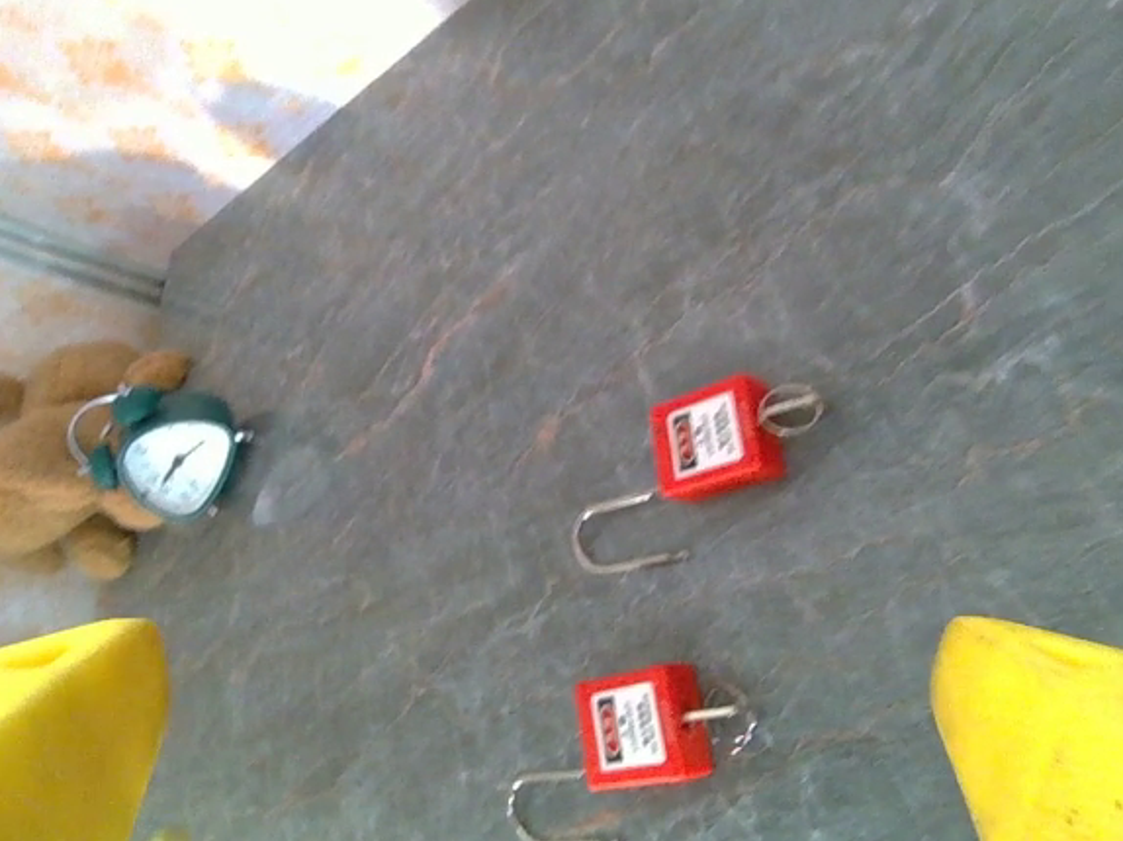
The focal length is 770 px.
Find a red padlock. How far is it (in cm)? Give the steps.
Pixel: (642, 718)
Opposite edges: (595, 679), (640, 787)
Apparent size = √((640 − 595)² + (787 − 679)²) = 117 px
Real size ≈ 4.1 cm
Depth = focal length × real size ÷ apparent size = 770 × 4.1 ÷ 117 = 27.0 cm
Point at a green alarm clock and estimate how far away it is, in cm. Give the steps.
Pixel: (180, 439)
Opposite edges: (84, 406), (230, 476)
Apparent size = √((230 − 84)² + (476 − 406)²) = 162 px
Real size ≈ 12.5 cm
Depth = focal length × real size ÷ apparent size = 770 × 12.5 ÷ 162 = 59.4 cm
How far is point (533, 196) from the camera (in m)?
0.438
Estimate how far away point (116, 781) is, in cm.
8.4
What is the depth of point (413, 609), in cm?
41.1
